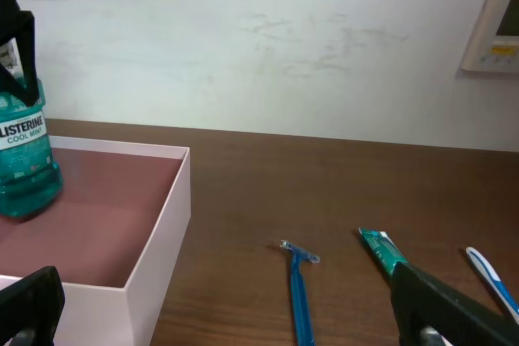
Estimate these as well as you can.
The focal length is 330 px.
How far sideways must you move the gripper to be aligned with the teal Listerine mouthwash bottle at (8, 124), in cm? A rough figure will do. Don't use digits. left nineteen centimetres
Is the toothbrush at (484, 267) less than 80 centimetres away from the gripper tips or not? yes
If the hand keeps moving straight where it points, how far until the fingertips are level with the teal Listerine mouthwash bottle at (8, 124), in cm? A rough figure will do. Don't use digits. twenty centimetres
